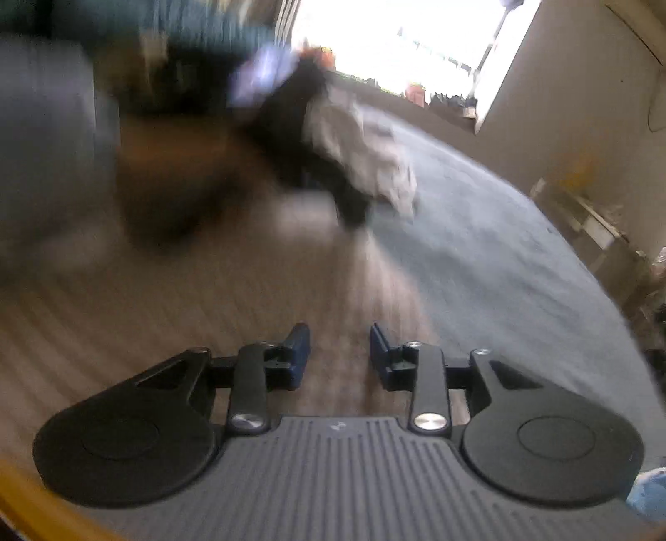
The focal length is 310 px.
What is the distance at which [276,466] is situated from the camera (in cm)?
4.7

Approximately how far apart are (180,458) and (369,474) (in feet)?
0.112

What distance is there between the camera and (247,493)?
0.041 m

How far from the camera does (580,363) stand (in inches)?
11.36

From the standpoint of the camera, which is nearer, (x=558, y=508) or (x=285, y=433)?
(x=558, y=508)

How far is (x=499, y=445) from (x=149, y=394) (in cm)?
7.8

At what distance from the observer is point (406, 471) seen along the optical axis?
46mm

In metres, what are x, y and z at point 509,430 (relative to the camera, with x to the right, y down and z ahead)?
(0.035, 0.030, 0.052)

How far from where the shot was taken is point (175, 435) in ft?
0.165

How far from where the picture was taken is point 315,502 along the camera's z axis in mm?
40

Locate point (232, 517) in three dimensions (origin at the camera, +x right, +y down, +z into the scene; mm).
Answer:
(-16, 36, 35)

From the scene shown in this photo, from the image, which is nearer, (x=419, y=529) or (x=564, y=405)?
(x=419, y=529)

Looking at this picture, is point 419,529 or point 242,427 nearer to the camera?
point 419,529

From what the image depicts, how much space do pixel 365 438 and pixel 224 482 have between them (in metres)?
0.028

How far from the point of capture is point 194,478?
4.2 cm

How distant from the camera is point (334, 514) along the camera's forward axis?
0.038 metres

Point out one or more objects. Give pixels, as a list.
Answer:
- cream clothes (366, 153)
- brownish fabric (207, 300)
